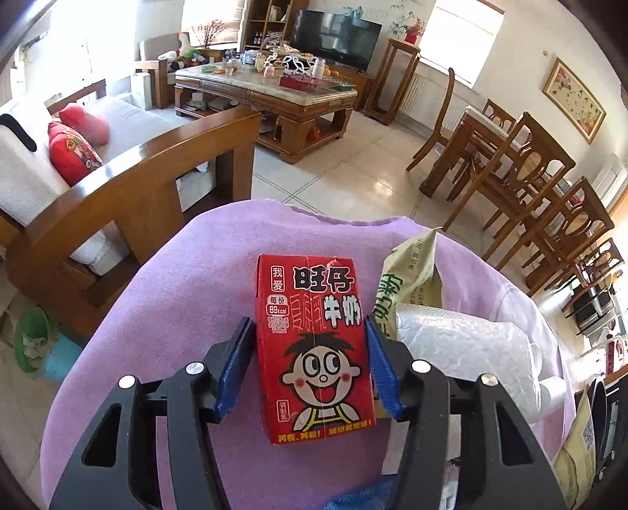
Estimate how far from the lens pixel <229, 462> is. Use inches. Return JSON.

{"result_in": 3.5}

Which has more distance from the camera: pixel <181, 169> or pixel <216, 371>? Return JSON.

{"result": "pixel <181, 169>"}

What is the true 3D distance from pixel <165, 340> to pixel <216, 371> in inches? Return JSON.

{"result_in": 2.4}

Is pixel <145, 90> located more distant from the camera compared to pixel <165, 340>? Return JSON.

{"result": true}

